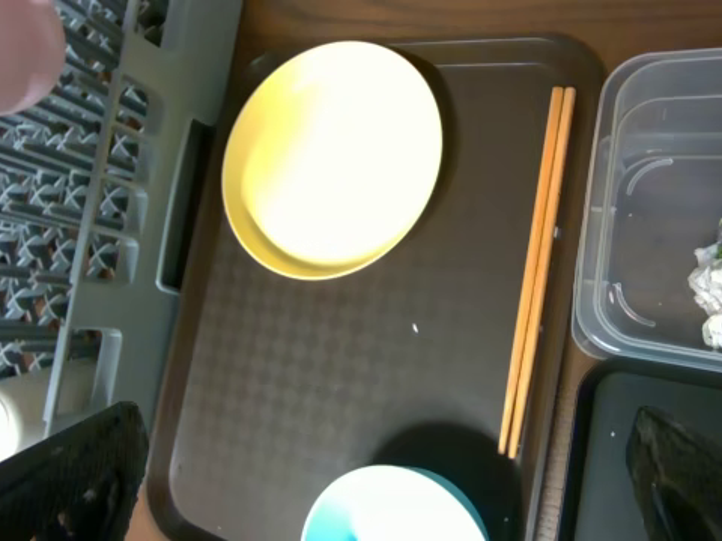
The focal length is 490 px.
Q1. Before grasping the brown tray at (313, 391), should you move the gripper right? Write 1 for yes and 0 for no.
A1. 0

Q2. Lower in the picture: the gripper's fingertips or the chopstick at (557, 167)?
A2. the gripper's fingertips

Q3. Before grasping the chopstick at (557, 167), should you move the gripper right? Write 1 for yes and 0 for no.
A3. 1

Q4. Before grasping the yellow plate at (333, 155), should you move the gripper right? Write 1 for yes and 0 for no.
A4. 0

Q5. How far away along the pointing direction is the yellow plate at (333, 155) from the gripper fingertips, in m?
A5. 0.314 m

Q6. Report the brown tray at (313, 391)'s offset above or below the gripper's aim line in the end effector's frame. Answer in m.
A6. down by 0.162 m

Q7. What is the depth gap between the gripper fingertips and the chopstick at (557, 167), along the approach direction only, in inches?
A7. 9.5 in

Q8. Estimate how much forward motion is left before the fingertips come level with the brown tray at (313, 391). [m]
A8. 0.219 m

